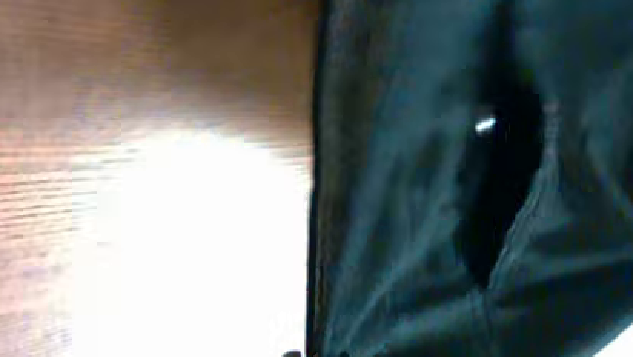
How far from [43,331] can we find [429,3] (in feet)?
0.523

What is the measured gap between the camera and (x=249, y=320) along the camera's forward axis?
0.196 m

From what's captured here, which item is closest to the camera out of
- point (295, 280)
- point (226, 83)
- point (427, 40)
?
point (226, 83)

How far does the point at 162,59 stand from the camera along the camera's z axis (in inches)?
4.90

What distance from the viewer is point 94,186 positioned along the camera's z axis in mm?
128

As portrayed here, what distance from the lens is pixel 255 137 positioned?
15.6cm

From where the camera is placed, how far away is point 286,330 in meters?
0.217

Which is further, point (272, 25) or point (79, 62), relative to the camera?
point (272, 25)

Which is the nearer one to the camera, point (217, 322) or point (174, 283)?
point (174, 283)

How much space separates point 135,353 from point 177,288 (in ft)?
0.087

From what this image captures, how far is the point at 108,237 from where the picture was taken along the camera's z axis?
0.450ft

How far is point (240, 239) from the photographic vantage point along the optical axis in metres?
0.172

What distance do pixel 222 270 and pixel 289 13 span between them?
3.46 inches

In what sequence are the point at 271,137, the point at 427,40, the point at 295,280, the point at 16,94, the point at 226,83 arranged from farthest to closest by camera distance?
the point at 295,280 > the point at 427,40 > the point at 271,137 > the point at 226,83 > the point at 16,94

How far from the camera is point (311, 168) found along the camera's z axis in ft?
0.587

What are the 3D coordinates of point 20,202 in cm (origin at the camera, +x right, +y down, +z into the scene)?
(-7.0, 0.6, 11.7)

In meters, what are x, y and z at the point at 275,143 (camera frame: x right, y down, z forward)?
(-0.013, -0.011, 0.162)

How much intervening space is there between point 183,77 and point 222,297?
85mm

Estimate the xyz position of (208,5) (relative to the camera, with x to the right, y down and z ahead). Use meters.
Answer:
(-0.027, -0.043, 0.126)

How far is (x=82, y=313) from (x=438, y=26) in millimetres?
152

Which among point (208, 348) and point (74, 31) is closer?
point (74, 31)

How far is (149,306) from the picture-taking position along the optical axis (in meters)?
0.159

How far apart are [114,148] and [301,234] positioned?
85 millimetres
